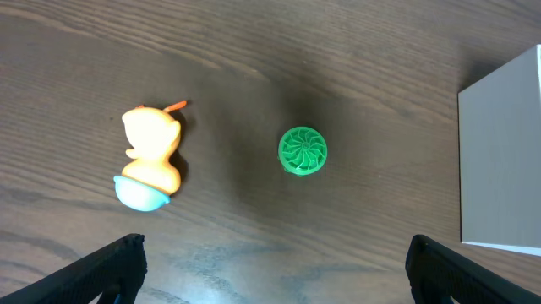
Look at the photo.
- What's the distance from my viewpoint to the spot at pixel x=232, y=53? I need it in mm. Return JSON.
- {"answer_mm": 339}
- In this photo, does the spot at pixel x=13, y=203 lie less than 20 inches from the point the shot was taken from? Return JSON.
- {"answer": true}
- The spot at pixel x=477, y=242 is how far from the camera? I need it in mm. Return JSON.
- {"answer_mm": 280}
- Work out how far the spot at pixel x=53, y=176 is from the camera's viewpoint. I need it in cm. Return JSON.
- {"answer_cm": 28.5}
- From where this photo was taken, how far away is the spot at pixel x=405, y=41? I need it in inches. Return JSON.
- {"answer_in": 14.4}
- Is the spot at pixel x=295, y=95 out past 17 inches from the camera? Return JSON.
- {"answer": false}
